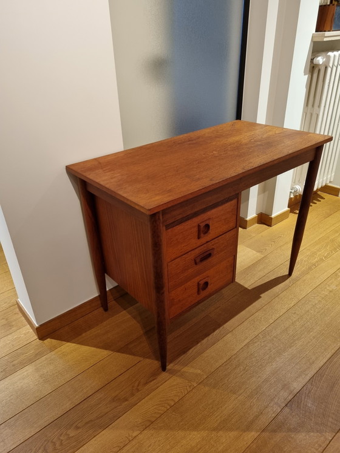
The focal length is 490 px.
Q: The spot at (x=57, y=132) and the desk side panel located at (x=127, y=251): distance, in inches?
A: It comes to 22.6 in.
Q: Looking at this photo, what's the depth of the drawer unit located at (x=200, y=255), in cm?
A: Close to 205.3 cm.
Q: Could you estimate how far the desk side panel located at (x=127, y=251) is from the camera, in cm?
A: It's about 209.2 cm away.
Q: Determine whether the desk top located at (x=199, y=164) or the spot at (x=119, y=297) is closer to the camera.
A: The desk top located at (x=199, y=164) is closer.
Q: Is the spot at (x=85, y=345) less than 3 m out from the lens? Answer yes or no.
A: Yes
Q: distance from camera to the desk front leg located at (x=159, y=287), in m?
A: Its depth is about 1.902 m.
